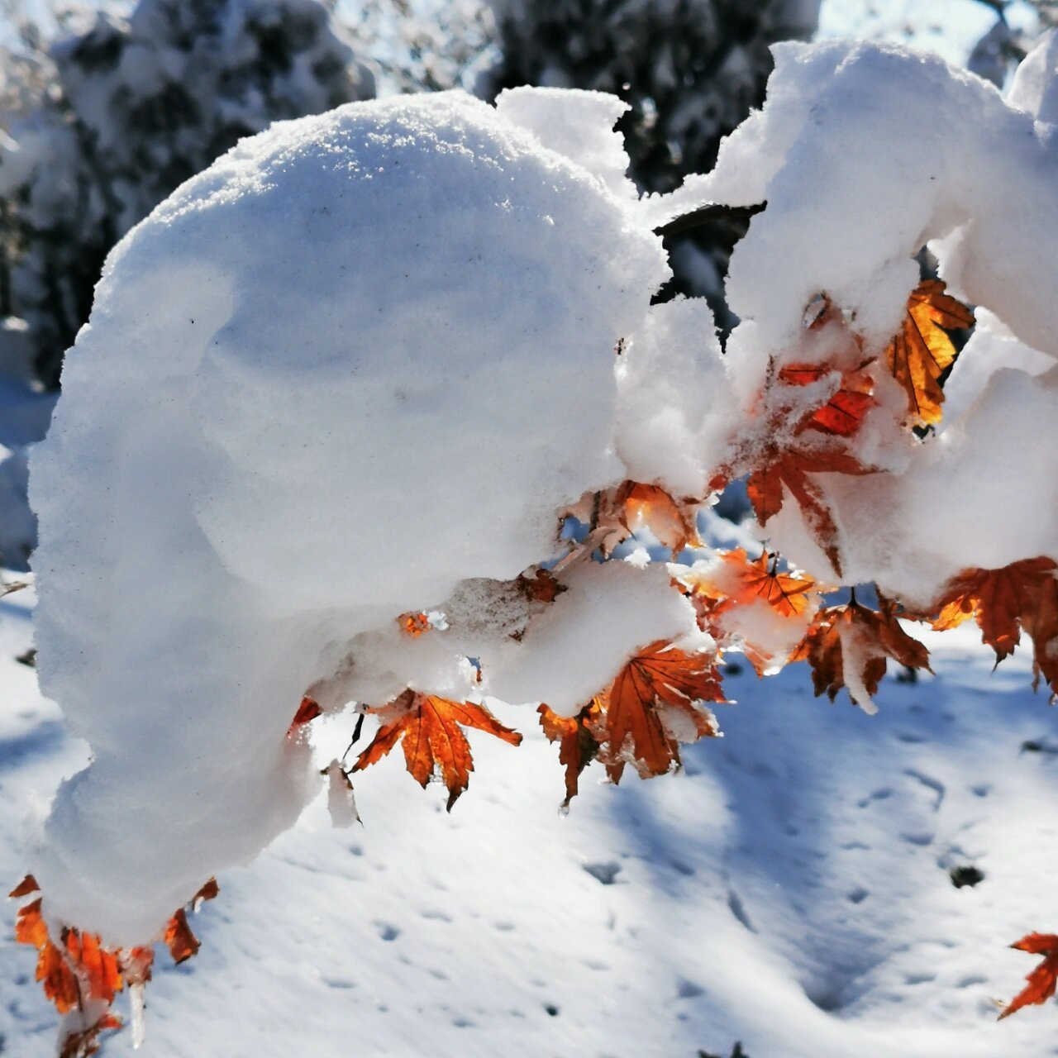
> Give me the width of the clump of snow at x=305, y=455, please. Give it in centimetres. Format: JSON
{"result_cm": 24.2}
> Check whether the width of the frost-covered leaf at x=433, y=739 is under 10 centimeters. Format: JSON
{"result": true}
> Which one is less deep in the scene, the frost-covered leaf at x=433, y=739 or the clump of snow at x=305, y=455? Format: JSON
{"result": "clump of snow"}
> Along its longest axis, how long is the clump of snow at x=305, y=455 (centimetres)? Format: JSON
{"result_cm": 34.4}
